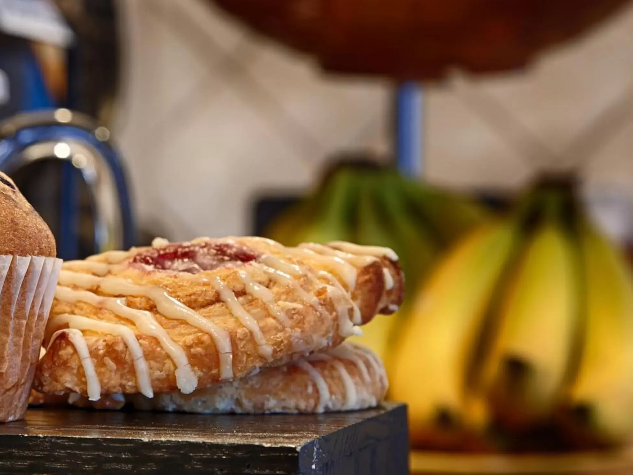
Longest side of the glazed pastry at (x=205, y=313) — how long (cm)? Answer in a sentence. The real-world length of the glazed pastry at (x=205, y=313) comes to approximately 10.5 cm.
